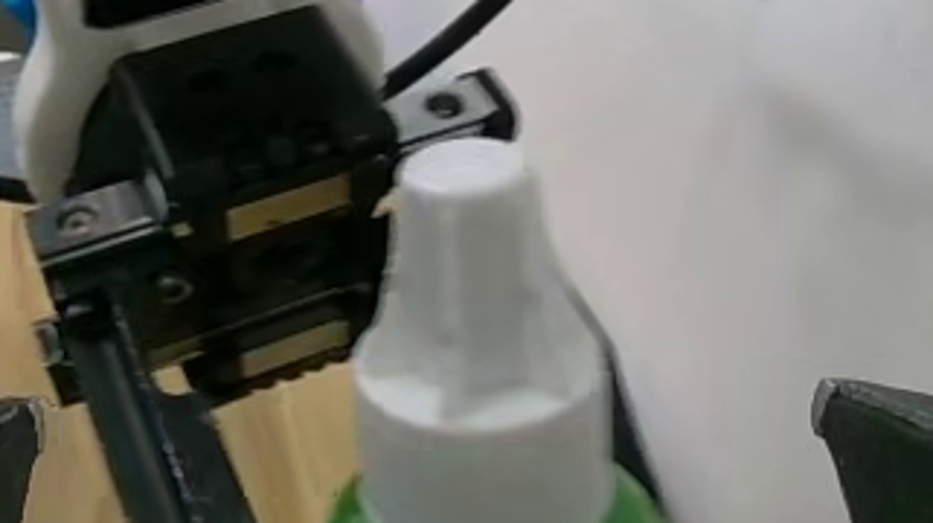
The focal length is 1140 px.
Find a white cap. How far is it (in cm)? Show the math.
Pixel: (483, 382)
Opposite edges: (355, 362), (598, 349)
Apparent span = √((598 − 355)² + (362 − 349)²) = 243 px
Physical span ≈ 2.5 cm
Distance from the camera = focal length × physical span / apparent span = 1140 × 2.5 / 243 = 11.7 cm
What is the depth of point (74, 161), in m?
0.18
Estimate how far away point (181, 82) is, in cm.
16.5
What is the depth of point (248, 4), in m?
0.17
